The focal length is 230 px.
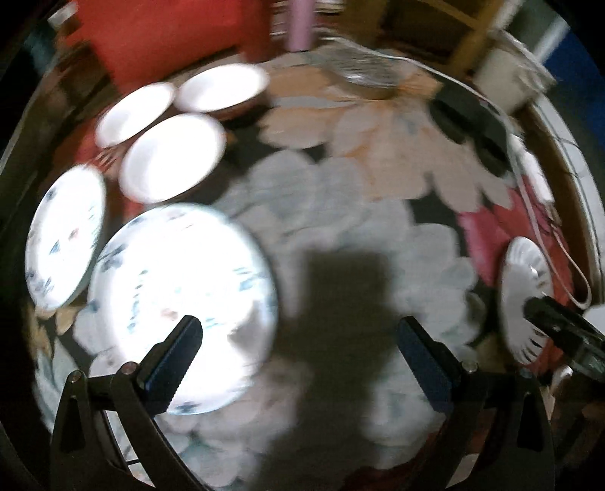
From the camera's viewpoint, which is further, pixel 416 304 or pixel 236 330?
pixel 416 304

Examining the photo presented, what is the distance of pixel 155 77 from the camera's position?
262 mm

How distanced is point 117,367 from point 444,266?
0.369 meters

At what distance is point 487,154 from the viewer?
0.284 meters

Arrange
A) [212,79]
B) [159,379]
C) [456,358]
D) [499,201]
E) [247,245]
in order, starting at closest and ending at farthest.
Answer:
[159,379] < [247,245] < [456,358] < [212,79] < [499,201]

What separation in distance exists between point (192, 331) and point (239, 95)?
0.294 meters

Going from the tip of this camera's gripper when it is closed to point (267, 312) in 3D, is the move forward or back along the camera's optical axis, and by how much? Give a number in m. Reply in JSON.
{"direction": "forward", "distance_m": 0.043}

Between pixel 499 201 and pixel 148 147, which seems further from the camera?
pixel 499 201

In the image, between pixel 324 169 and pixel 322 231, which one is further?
pixel 324 169

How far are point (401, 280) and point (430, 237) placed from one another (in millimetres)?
71

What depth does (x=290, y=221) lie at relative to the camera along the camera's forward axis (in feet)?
0.772

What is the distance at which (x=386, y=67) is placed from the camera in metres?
0.294

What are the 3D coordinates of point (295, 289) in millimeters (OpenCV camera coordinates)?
(-6, 36, 218)

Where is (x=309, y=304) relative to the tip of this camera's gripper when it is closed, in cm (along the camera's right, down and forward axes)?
(0.8, 1.6, 8.5)

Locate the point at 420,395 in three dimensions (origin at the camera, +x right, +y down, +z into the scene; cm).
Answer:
(13.2, 15.9, 19.7)

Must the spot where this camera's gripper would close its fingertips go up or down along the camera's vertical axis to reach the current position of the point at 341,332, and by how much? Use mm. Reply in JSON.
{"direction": "down", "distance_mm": 43}

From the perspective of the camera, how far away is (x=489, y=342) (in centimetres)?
22.1

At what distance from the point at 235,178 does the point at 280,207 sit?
63mm

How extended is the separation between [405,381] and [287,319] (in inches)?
5.66

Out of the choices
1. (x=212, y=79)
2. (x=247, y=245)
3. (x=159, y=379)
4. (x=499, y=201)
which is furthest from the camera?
(x=499, y=201)

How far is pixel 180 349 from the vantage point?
83 millimetres

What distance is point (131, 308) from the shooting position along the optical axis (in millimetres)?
184

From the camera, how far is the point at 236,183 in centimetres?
24.1

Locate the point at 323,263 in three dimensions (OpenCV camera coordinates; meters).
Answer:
(0.021, 0.011, 0.228)

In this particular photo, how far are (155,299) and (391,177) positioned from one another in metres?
0.300

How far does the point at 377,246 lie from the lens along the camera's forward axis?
0.238 m

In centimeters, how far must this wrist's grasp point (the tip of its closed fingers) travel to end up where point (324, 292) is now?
9.2
